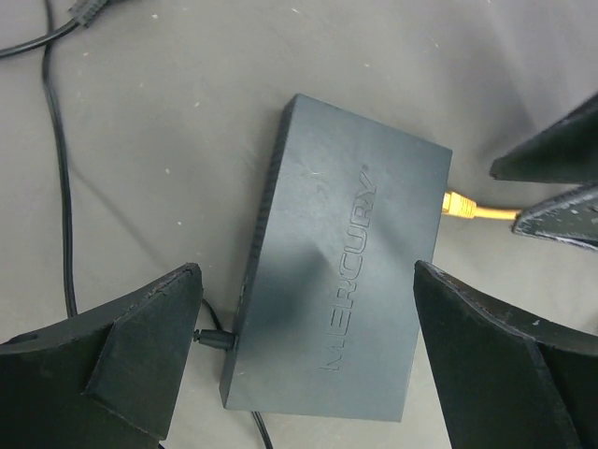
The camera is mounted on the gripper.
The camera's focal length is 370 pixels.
Camera-wise, the spot at pixel (113,389) or the spot at pixel (568,100), which is closer? Answer in JSON.

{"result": "spot at pixel (113,389)"}

in the picture how much farther away the spot at pixel (18,136) is than the spot at pixel (176,351)
Measure in centimetres. Answer in JSON.

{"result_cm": 4.7}

Of the spot at pixel (296,64) and the spot at pixel (123,113), which sits deeper in the scene? Answer in JSON.

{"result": "spot at pixel (296,64)"}

Less than 8 centimetres from the camera: is that where the spot at pixel (189,93) is? Answer in JSON.

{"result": false}

